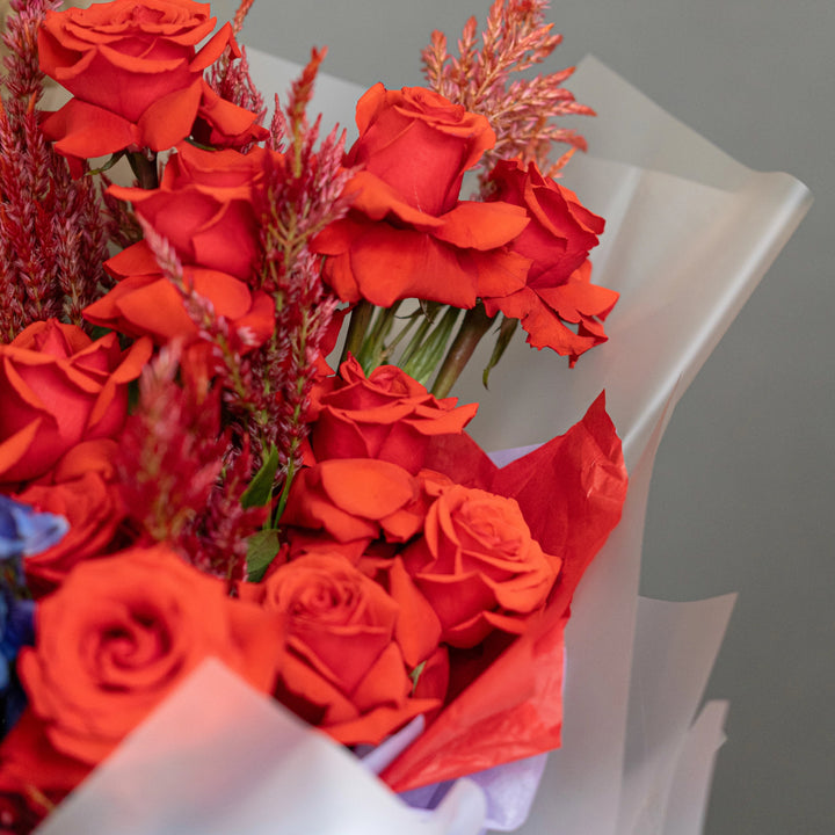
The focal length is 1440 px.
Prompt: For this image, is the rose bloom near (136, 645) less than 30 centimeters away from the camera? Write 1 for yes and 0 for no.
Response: 0

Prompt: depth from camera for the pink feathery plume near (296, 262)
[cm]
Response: 48.7 centimeters

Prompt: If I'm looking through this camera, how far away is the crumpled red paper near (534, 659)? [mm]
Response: 498 millimeters

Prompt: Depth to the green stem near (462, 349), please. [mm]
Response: 631 millimeters

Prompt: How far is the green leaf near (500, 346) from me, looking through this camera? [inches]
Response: 24.8 inches

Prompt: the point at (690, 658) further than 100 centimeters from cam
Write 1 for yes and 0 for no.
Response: 0

